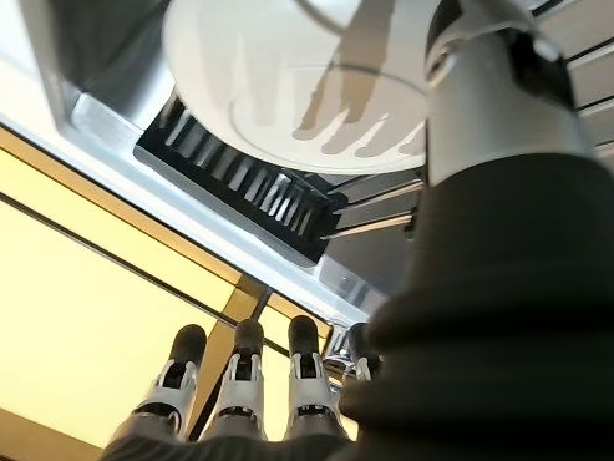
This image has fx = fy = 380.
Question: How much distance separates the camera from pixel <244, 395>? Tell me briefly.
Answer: Pixel <244, 395> is at a depth of 10.6 cm.

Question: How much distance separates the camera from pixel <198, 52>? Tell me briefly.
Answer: Pixel <198, 52> is at a depth of 17.9 cm.

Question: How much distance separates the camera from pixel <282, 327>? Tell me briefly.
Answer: Pixel <282, 327> is at a depth of 52.5 cm.

